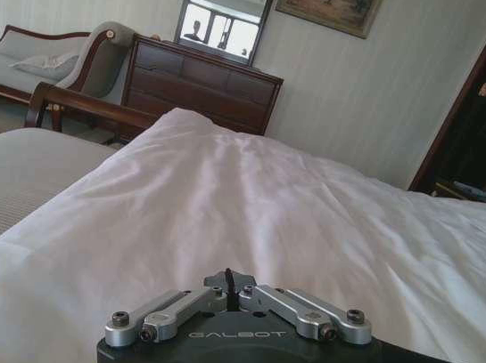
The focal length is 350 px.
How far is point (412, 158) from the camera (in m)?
3.24
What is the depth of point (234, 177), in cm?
73.5
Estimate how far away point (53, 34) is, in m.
3.00
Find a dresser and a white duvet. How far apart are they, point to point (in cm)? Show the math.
Dresser: pixel (171, 76), depth ~ 263.8 cm
White duvet: pixel (201, 198), depth ~ 54.4 cm
Offset in the image plane ~ 97.5 cm
Depth offset = 263.8 - 54.4 = 209.4 cm
Total distance = sqrt(offset in the image plane**2 + depth offset**2) = sqrt(97.5**2 + 209.4**2) = 231.0 cm
